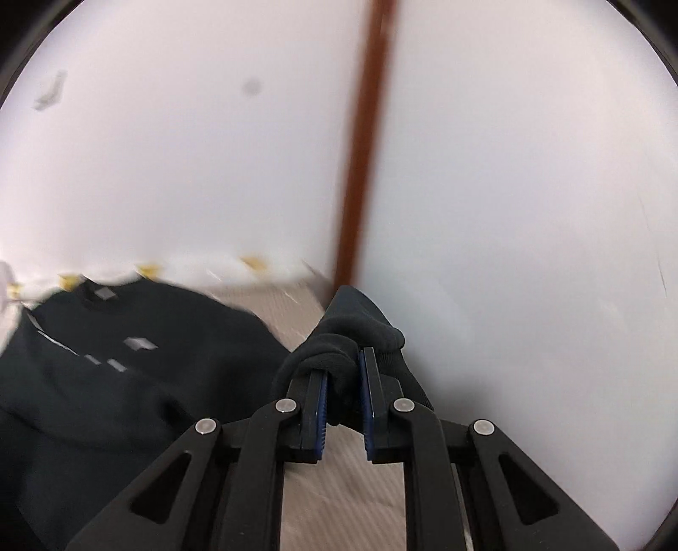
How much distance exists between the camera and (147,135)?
320mm

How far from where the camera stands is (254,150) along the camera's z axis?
42.3cm

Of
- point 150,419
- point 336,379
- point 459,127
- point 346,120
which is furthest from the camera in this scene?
point 346,120

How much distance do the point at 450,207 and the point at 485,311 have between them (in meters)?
0.150

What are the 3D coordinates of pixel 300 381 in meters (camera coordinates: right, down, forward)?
(-0.017, 0.037, 0.095)

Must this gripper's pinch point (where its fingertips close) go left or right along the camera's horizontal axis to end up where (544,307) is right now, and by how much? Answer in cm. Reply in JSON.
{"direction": "right", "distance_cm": 21.1}

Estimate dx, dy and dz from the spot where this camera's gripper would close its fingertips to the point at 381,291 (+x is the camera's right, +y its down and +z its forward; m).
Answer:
(0.069, -0.023, 0.369)

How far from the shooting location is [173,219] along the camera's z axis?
16.25 inches

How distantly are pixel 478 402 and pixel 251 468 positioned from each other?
33.7 cm

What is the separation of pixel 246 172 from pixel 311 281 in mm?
260

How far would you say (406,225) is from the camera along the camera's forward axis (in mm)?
424

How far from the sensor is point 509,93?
0.212 m

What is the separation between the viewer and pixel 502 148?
0.809 feet

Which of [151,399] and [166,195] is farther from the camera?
[166,195]

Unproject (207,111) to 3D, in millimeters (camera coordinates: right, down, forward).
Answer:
(-247, -311, 351)

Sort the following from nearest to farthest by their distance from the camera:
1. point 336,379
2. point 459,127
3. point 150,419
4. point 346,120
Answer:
point 336,379
point 150,419
point 459,127
point 346,120

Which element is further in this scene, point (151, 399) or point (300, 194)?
point (300, 194)

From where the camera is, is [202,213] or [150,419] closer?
[150,419]

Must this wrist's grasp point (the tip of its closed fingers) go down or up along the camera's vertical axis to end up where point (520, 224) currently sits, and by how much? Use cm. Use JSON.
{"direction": "up", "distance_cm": 10.3}

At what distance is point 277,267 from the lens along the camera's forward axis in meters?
0.526

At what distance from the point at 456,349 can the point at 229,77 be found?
1.949ft

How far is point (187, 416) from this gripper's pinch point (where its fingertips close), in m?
0.196

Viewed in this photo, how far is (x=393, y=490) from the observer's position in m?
0.212

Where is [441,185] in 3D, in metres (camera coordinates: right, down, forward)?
(0.142, -0.144, 0.347)

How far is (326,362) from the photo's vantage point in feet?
0.336

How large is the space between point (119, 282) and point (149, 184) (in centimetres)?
19.9

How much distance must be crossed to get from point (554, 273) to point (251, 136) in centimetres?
50.8
